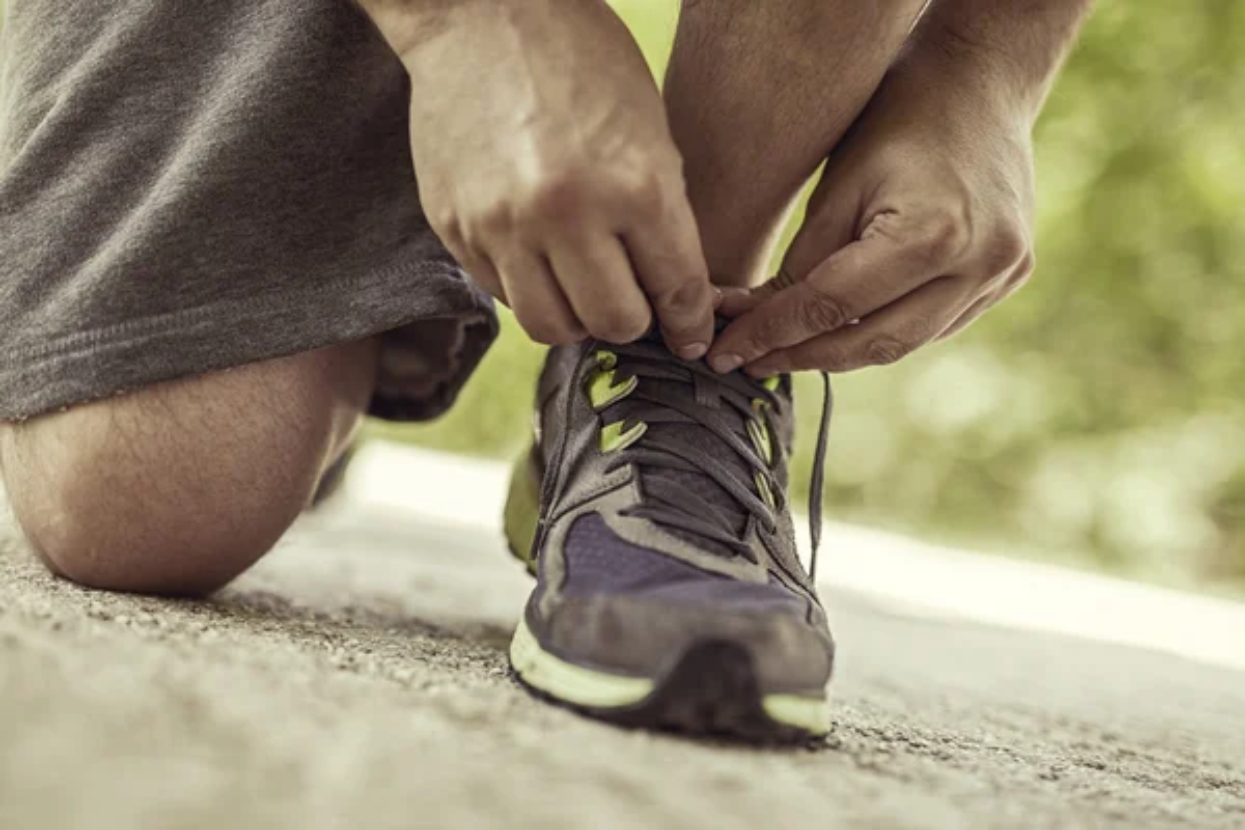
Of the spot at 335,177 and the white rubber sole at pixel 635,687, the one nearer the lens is the white rubber sole at pixel 635,687.
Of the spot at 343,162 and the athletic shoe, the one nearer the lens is the athletic shoe.
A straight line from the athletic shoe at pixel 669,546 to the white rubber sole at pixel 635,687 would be 7.1 cm long.
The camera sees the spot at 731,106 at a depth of 72.5 cm.
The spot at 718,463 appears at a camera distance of 67.6 cm.
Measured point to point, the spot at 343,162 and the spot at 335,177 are 0.8 cm apart.
